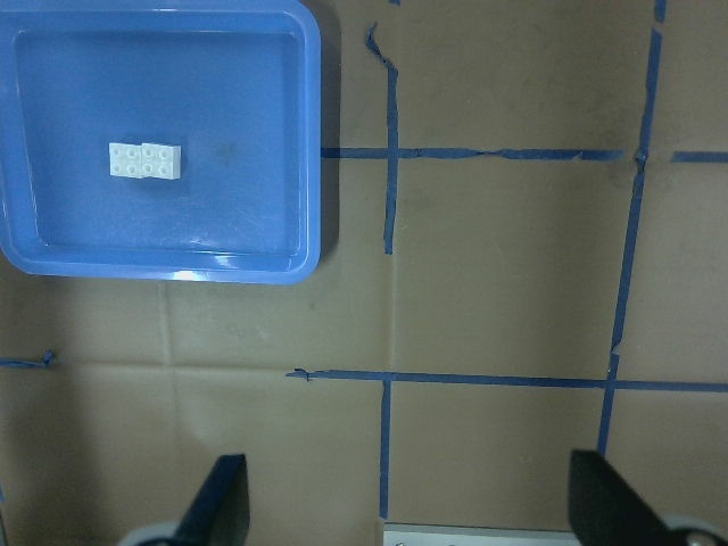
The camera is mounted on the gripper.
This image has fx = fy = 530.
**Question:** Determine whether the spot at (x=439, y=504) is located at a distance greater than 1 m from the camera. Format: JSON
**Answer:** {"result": false}

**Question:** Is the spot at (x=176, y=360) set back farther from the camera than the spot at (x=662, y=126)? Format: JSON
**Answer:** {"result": true}

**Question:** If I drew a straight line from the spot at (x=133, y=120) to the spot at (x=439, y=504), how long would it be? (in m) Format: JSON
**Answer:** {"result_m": 0.537}

